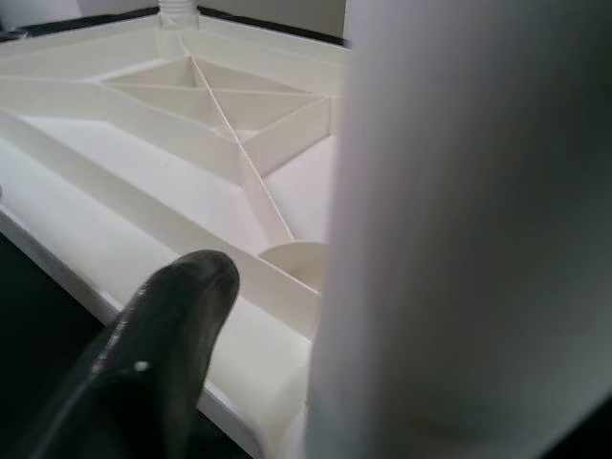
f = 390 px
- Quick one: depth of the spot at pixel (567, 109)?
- 6.4 cm.
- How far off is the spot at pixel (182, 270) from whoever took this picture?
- 7.9 cm.
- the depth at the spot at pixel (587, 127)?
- 6.7 cm.
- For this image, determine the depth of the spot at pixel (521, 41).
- 7.1 cm.
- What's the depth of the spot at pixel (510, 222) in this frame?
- 9.4 cm.
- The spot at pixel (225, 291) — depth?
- 8.4 cm.
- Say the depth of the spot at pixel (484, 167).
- 8.9 cm.
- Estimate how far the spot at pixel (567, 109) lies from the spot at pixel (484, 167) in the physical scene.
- 2.6 cm.
